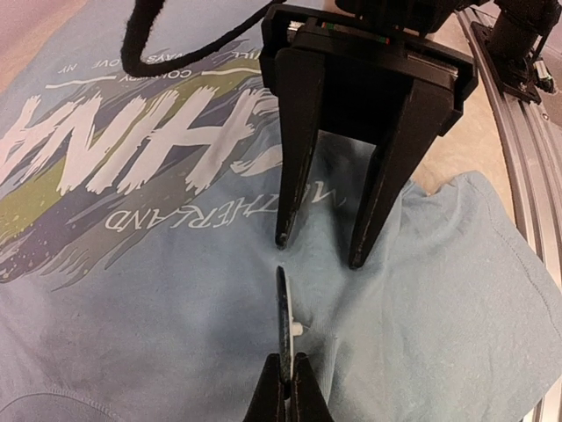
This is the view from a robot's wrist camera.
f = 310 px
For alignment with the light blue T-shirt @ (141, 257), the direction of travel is left.
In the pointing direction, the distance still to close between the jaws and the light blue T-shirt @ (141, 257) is 7.9 centimetres.
